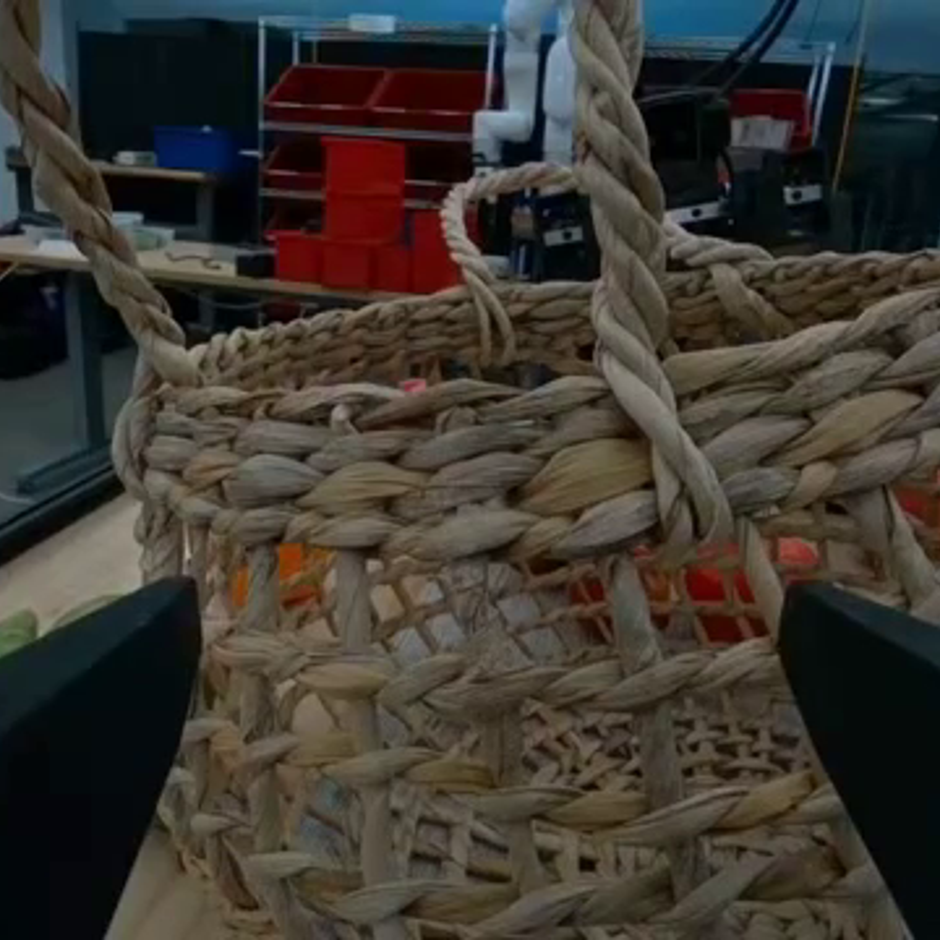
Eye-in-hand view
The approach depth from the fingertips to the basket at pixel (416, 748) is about 2.5 cm.
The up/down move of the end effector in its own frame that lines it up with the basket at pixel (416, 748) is 3.8 cm down.
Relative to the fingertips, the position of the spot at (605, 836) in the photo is lower.
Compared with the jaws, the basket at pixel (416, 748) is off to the left.
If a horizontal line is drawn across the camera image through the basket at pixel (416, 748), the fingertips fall above it.
